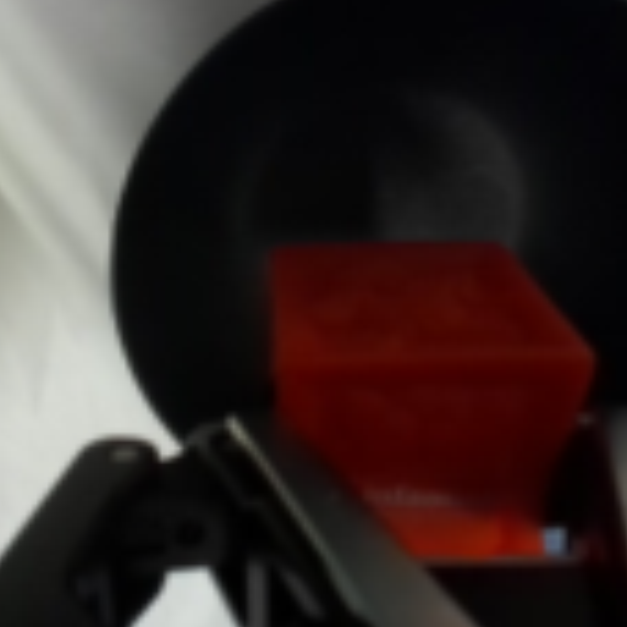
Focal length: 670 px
> Who's closer to the camera, the red cube located at <426, 365> or the black bowl located at <195, 200>?
The red cube.
> Who's closer to the camera, the surface at <497, 508> or the surface at <277, 30>?
The surface at <497, 508>.
> Who's closer to the camera, the surface at <503, 415> or the surface at <217, 8>?
The surface at <503, 415>.
